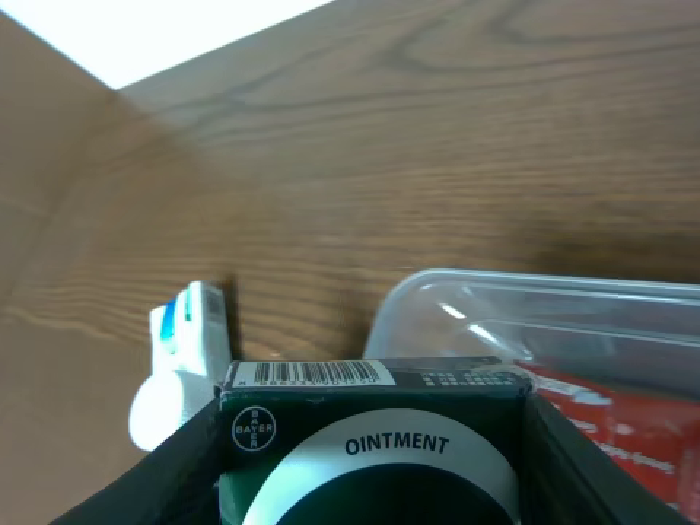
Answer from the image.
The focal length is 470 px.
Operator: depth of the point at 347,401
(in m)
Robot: 0.080 meters
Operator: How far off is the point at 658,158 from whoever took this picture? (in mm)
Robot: 214 millimeters
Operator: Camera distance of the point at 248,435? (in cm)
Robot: 7.9 centimeters
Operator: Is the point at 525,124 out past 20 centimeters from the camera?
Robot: Yep
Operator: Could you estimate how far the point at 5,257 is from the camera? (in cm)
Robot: 63.0 centimeters
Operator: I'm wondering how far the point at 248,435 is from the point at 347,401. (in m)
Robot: 0.017 meters
